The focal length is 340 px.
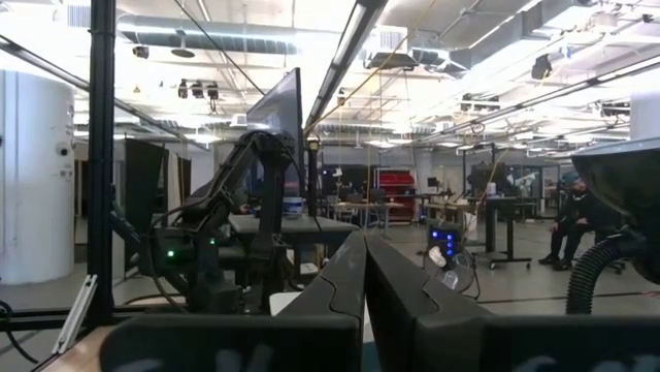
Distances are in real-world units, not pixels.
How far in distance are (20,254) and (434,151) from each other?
206.86 inches

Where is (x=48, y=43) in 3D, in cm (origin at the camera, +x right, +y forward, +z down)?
(-302.4, 355.3, -154.0)

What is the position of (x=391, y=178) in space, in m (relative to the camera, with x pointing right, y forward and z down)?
(0.876, 4.861, -0.138)

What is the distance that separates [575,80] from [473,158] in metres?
1.646

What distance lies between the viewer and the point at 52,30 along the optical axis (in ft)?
11.286

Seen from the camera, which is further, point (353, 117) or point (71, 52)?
point (353, 117)

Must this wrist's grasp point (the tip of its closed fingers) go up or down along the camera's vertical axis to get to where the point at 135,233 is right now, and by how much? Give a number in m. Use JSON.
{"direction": "down", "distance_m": 0.077}

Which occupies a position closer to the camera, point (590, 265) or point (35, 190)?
point (590, 265)

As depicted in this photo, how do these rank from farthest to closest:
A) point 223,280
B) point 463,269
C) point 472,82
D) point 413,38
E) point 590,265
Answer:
1. point 472,82
2. point 413,38
3. point 463,269
4. point 223,280
5. point 590,265

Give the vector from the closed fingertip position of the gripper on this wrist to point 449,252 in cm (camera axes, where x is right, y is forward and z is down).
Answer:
(123.5, 341.0, 66.3)

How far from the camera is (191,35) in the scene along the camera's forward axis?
3.537m

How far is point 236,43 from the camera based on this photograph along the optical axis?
363.9 centimetres

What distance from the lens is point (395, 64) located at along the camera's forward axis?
3944mm

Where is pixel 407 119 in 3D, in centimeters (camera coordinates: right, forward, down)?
(115.8, 503.9, -102.9)

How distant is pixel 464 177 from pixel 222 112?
145.26 inches

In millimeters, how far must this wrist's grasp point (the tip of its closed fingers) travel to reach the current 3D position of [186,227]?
529

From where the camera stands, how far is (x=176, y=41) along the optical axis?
357.8cm

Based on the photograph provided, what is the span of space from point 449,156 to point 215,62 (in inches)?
141.66

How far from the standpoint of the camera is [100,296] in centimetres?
68.4

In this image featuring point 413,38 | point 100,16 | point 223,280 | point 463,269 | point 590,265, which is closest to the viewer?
point 590,265

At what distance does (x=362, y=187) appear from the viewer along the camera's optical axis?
4949 mm

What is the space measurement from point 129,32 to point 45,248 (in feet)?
7.980

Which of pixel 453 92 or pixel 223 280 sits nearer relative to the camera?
pixel 223 280

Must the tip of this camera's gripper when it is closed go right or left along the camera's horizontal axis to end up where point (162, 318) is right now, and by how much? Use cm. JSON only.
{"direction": "left", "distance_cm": 2.9}

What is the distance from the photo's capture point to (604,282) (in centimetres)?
368.5

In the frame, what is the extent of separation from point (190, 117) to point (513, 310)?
4607 mm

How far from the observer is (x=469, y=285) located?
3379 millimetres
